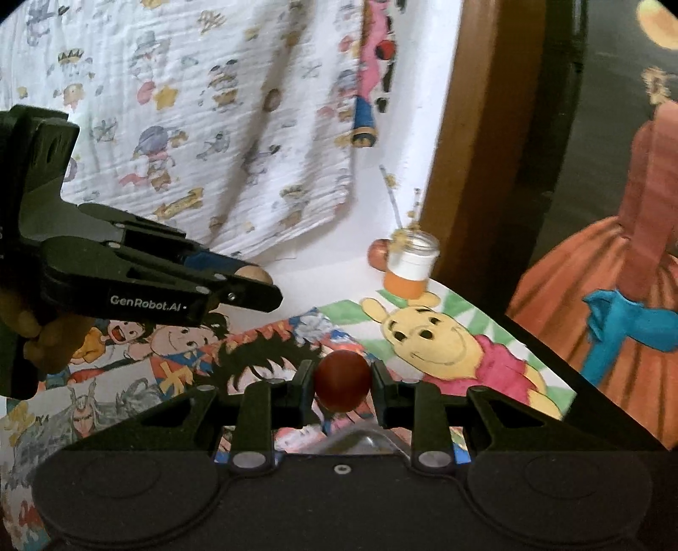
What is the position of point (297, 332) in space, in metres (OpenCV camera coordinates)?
(-0.064, 0.056, 0.443)

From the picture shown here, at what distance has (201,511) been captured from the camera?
39mm

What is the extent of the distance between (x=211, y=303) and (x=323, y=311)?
35.1 cm

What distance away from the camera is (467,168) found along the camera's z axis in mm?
489

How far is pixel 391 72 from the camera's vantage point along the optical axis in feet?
1.494

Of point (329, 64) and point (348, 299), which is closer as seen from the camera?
point (329, 64)

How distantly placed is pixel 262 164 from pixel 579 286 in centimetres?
65.0

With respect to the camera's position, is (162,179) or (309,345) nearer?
(162,179)

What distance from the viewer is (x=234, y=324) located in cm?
43.4

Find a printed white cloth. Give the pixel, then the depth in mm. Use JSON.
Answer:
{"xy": [212, 118], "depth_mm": 328}

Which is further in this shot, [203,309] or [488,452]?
[203,309]

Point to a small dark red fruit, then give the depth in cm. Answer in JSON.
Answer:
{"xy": [341, 379], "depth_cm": 13.3}

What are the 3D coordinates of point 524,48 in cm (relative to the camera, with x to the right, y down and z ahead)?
(35.0, -47.0, 39.8)

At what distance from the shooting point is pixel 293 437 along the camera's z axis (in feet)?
1.001

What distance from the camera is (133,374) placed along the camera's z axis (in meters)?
0.313

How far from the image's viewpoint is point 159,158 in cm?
31.9

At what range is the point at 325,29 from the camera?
0.342 metres

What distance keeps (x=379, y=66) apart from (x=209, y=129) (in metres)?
0.304

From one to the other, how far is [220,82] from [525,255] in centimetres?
67.8
